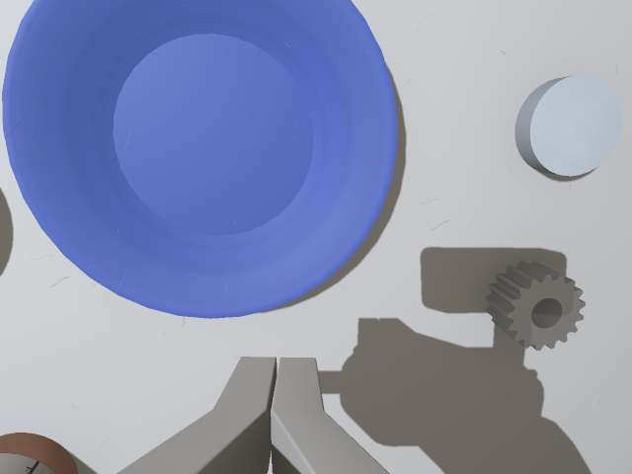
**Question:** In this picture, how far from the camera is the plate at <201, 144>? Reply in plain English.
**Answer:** The photo places the plate at <201, 144> at a depth of 0.191 m.

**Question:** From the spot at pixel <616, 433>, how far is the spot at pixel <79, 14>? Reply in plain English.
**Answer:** A string stretched from the spot at pixel <616, 433> to the spot at pixel <79, 14> would measure 0.366 m.

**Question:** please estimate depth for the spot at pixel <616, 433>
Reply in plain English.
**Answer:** The distance from the camera to the spot at pixel <616, 433> is 0.261 m.

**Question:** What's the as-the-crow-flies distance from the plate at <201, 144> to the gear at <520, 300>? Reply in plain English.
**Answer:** In the real scene, the plate at <201, 144> and the gear at <520, 300> are separated by 0.172 m, point to point.

